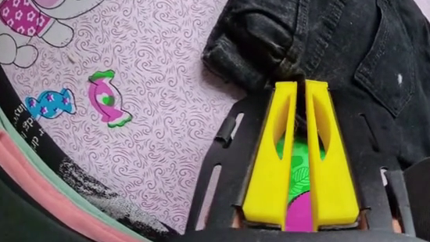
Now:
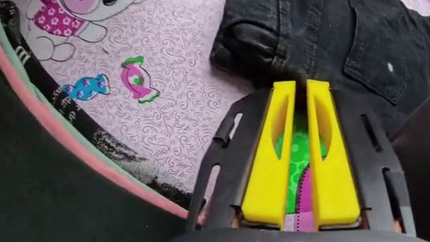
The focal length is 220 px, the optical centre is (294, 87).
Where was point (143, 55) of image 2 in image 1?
[114, 68]
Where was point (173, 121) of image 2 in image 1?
[147, 151]
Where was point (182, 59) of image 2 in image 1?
[161, 76]
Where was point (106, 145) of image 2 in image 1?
[73, 179]
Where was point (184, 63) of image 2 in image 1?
[163, 81]
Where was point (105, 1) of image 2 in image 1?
out of view
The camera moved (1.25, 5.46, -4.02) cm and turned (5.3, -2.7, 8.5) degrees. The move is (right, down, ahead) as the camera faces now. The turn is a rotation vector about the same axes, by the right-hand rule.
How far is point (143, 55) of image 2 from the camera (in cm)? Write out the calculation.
Same point in image 1: (114, 68)
Lens distortion: too large to triangulate
Depth ≈ 19.9 cm
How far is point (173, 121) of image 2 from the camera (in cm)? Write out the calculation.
Same point in image 1: (147, 151)
Lens distortion: too large to triangulate
Depth ≈ 20.2 cm
